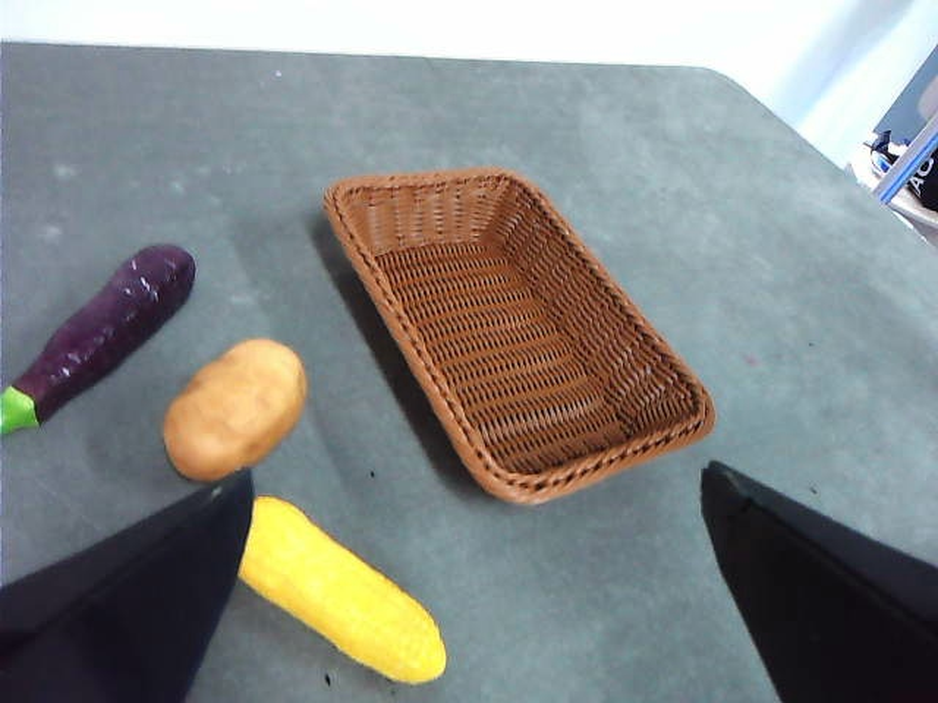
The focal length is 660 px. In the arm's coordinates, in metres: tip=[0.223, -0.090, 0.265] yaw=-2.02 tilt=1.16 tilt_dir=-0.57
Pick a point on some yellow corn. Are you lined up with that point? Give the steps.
Yellow corn: at (340, 589)
Where the gripper would land if it went straight down: below the picture
Error right in the picture ~ -0.014 m
Error up in the picture ~ 0.077 m
Picture right, in the arm's axes = (cos(yaw), sin(yaw)) = (cos(-2.02), sin(-2.02)) = (-0.434, -0.901)
Picture up, in the arm's axes = (-sin(yaw), cos(yaw)) = (0.901, -0.434)
Move = error right * picture right + error up * picture up = -0.014 * (-0.434, -0.901) + 0.077 * (0.901, -0.434) = (0.075, -0.021) m
New position = tip + move = (0.223, -0.090) + (0.075, -0.021) = (0.298, -0.111) m
Distance to move = sqrt(0.075**2 + (-0.021)**2) = 0.078 m
Lined up (within 0.02 m)? 0.078 >= 0.02, so no
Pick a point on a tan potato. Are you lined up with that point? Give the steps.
Tan potato: at (235, 410)
Where the gripper would land if it went straight down: below the picture
Error right in the picture ~ -0.085 m
Error up in the picture ~ 0.161 m
Picture right, in the arm's axes = (cos(yaw), sin(yaw)) = (cos(-2.02), sin(-2.02)) = (-0.434, -0.901)
Picture up, in the arm's axes = (-sin(yaw), cos(yaw)) = (0.901, -0.434)
Move = error right * picture right + error up * picture up = -0.085 * (-0.434, -0.901) + 0.161 * (0.901, -0.434) = (0.182, 0.007) m
New position = tip + move = (0.223, -0.090) + (0.182, 0.007) = (0.405, -0.083) m
Distance to move = sqrt(0.182**2 + 0.007**2) = 0.182 m
Lined up (within 0.02 m)? 0.182 >= 0.02, so no
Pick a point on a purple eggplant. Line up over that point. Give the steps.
Purple eggplant: at (103, 336)
Where the gripper would land if it went straight down: below the picture
Error right in the picture ~ -0.176 m
Error up in the picture ~ 0.217 m
Picture right, in the arm's axes = (cos(yaw), sin(yaw)) = (cos(-2.02), sin(-2.02)) = (-0.434, -0.901)
Picture up, in the arm's axes = (-sin(yaw), cos(yaw)) = (0.901, -0.434)
Move = error right * picture right + error up * picture up = -0.176 * (-0.434, -0.901) + 0.217 * (0.901, -0.434) = (0.272, 0.064) m
New position = tip + move = (0.223, -0.090) + (0.272, 0.064) = (0.495, -0.026) m
Distance to move = sqrt(0.272**2 + 0.064**2) = 0.279 m
Already lined up (within 0.02 m)? 0.279 >= 0.02, so no
